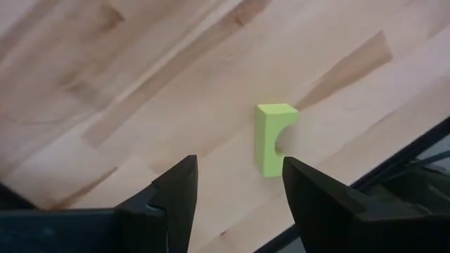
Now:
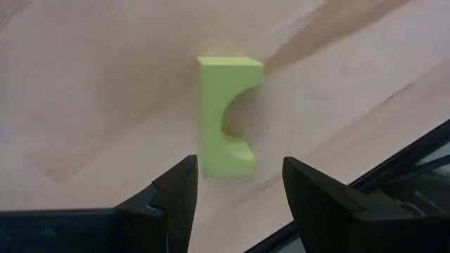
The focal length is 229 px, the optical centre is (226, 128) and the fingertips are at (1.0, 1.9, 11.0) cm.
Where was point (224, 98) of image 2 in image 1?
[277, 131]
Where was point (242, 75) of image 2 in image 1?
[287, 119]
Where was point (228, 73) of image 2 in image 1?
[279, 118]
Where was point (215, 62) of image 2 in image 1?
[271, 112]
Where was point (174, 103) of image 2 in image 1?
[241, 132]
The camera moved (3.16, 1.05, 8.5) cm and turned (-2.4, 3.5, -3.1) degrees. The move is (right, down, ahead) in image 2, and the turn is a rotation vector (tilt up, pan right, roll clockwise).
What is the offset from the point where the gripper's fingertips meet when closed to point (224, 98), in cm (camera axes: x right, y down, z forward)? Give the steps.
Match in image 1: (277, 131)
Lens distortion: small
Corrected for the turn = (277, 131) rotated by (2.4, -3.5, 3.1) degrees = (263, 124)
Disparity in x = 263 - 224 = 39 px
Pixels from centre = 263 - 226 = 37 px
Depth = (focal length * move right - pixels from centre * move ahead) / disparity = (229 * 3.16 - 37 * 8.5) / 39 = (723.64 - 314.5) / 39 = 409.14 / 39 = 10.5 cm
Right of the camera = (x - centre x) * depth / focal length = (224 - 226) * 10.5 / 229 = -0.1 cm
Down from the camera = (y - centre y) * depth / focal length = (98 - 128) * 10.5 / 229 = -1.4 cm
From the fingertips = (right, down, depth) - fingertips = (-0.1, -1.4, 10.5) - (1.0, 1.9, 11.0) = (-1.1, -3.3, -0.5) cm
Between the fingers? no
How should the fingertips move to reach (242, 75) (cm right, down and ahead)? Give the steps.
Match in image 1: (287, 119)
Lens distortion: small
Corrected for the turn = (287, 119) rotated by (2.4, -3.5, 3.1) degrees = (273, 112)
Disparity in y = 112 - 75 = 37 px
Pixels from centre = 112 - 128 = -16 px
Depth = (focal length * move down - pixels from centre * move ahead) / disparity = (229 * 1.05 - (-16) * 8.5) / 37 = (240.45 - (-136)) / 37 = 376.45 / 37 = 10.2 cm
Right of the camera = (x - centre x) * depth / focal length = (242 - 226) * 10.2 / 229 = 0.7 cm
Down from the camera = (y - centre y) * depth / focal length = (75 - 128) * 10.2 / 229 = -2.4 cm
From the fingertips = (right, down, depth) - fingertips = (0.7, -2.4, 10.2) - (1.0, 1.9, 11.0) = (-0.3, -4.3, -0.8) cm
Between the fingers? no
